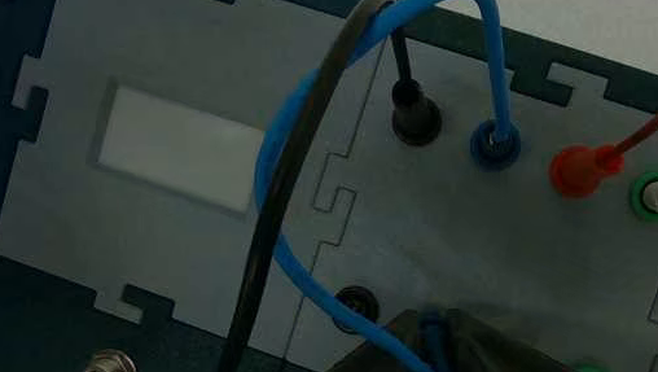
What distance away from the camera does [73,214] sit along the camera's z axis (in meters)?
0.177

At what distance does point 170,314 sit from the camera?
0.554ft

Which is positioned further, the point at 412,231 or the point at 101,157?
the point at 101,157

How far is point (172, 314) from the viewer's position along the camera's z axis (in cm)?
16.8

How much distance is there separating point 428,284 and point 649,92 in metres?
0.079

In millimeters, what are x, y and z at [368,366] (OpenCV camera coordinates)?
(7, 33, 97)

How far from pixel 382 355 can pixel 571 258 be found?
0.070 meters

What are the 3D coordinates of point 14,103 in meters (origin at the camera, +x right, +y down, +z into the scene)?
(-0.094, -0.024, 0.182)

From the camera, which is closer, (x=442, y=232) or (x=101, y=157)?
(x=442, y=232)

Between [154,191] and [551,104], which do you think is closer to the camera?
[551,104]

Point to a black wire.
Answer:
(248,298)

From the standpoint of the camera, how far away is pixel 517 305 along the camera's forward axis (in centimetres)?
14.5

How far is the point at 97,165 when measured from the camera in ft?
0.577

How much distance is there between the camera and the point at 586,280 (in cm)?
14.2

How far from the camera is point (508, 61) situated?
149 millimetres

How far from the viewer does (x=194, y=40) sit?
6.68 inches

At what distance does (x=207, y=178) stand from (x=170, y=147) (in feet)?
0.048

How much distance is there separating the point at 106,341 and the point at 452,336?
0.111m
